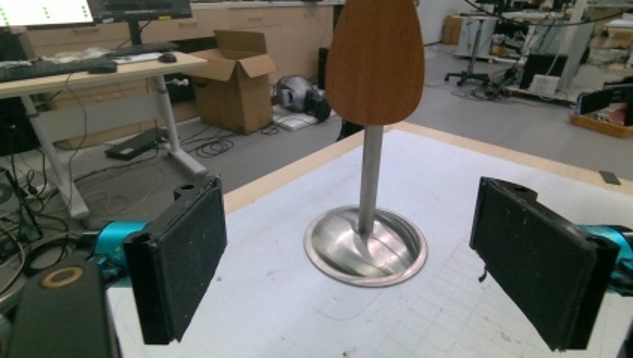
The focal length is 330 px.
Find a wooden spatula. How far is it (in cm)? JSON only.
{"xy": [375, 75], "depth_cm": 25.1}
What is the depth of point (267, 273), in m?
0.357
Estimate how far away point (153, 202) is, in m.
1.589
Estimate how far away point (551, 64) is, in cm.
301.5
